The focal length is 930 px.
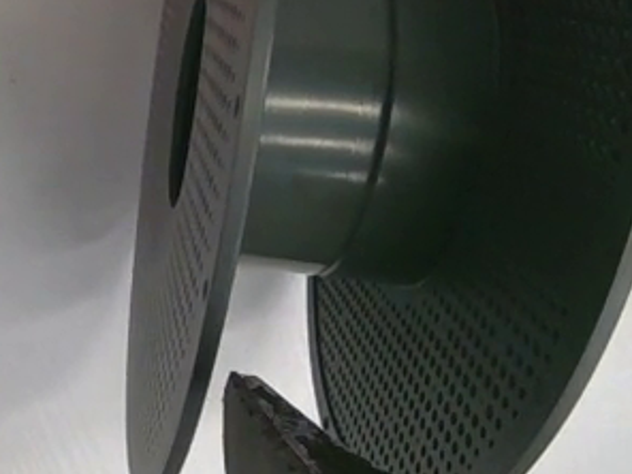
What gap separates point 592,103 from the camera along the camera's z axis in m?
0.172

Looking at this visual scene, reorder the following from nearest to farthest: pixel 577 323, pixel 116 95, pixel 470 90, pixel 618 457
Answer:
pixel 577 323 < pixel 470 90 < pixel 116 95 < pixel 618 457

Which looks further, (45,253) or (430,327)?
(45,253)

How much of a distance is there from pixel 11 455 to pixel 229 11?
0.234 meters

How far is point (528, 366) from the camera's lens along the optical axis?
17.6 centimetres

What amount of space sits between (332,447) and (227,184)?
48mm

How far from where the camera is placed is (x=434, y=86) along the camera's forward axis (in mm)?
203

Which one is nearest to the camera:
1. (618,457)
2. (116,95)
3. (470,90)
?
(470,90)

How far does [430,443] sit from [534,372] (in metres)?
0.036

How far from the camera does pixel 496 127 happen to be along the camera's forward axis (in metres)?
0.202

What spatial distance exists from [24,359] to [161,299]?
0.508 ft

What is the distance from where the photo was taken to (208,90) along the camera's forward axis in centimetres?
17.0

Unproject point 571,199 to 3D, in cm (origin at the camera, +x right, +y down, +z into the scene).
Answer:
(4.2, -0.6, 17.3)

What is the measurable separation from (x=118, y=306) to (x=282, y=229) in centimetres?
14.3

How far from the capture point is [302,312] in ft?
1.152

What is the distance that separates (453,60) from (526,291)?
53 mm

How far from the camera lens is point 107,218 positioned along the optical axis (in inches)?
13.01

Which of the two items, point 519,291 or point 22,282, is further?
point 22,282

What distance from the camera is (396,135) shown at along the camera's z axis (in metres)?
0.203

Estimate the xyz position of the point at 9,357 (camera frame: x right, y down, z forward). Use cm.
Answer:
(-11.3, 4.5, 32.8)

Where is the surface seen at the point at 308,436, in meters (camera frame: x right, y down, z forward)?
(-0.001, 0.024, 0.114)

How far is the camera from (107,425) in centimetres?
34.0
